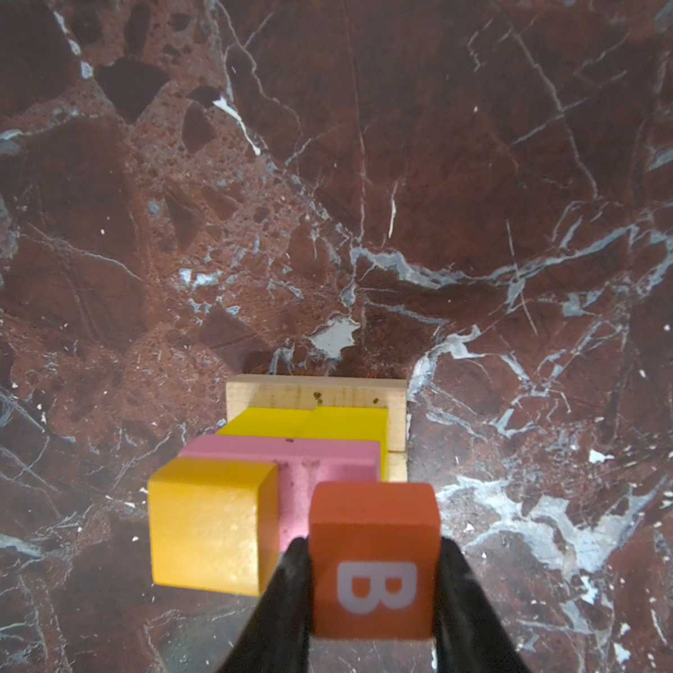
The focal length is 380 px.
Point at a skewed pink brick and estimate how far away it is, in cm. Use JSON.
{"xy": [312, 461], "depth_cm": 10.9}
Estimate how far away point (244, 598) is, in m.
0.189
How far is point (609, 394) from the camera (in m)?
0.154
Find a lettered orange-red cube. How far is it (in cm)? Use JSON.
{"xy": [372, 524], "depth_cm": 8.4}
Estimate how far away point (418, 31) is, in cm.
14.4
